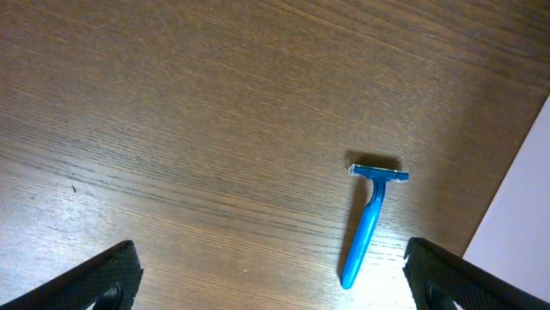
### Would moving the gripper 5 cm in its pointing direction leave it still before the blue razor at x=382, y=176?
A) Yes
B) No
A

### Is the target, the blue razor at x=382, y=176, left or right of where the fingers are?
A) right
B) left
A

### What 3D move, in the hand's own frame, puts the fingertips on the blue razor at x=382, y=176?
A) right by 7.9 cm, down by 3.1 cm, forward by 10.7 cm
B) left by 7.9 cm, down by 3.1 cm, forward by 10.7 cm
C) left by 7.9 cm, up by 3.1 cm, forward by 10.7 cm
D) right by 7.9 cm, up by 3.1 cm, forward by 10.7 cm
A

